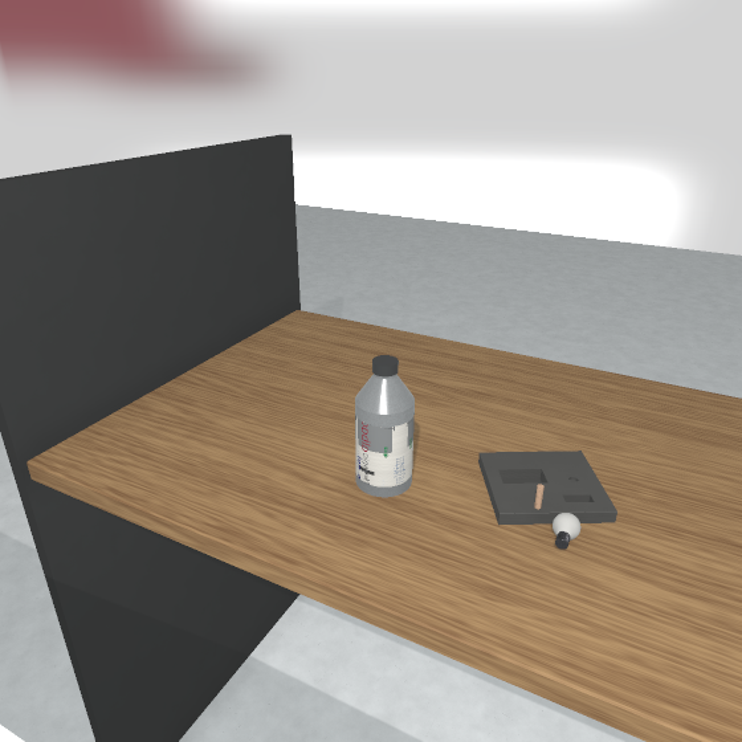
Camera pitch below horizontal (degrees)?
26°.
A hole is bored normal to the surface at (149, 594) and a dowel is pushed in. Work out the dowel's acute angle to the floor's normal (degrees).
90°.
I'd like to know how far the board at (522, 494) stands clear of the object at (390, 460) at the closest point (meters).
0.090 m.
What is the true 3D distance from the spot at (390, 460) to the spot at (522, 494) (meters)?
0.160 m.
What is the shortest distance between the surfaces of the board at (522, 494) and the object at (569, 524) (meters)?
0.007 m.
